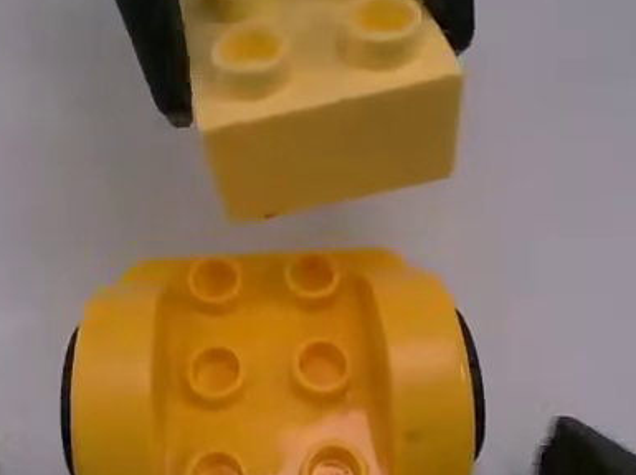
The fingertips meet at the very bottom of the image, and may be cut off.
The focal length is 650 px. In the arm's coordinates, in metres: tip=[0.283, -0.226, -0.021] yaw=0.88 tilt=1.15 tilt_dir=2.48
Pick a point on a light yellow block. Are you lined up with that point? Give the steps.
Light yellow block: pixel (329, 78)
Where the gripper would land if lowered vertically: (260, 454)
Gap right in the image ≈ 0.012 m
Gap up in the image ≈ 0.029 m
Image right, in the arm's axes = (cos(yaw), sin(yaw)) = (cos(0.88), sin(0.88)) = (0.637, 0.771)
Image up, in the arm's axes = (-sin(yaw), cos(yaw)) = (-0.771, 0.637)
Move = gap right * image right + gap up * image up = 0.012 * (0.637, 0.771) + 0.029 * (-0.771, 0.637) = (-0.015, 0.028) m
Target = tip + move = (0.283, -0.226) + (-0.015, 0.028) = (0.268, -0.198) m
Distance to move = sqrt((-0.015)^2 + 0.028^2) = 0.032 m
Lined up (within 0.02 m)? 0.032 >= 0.02, so no
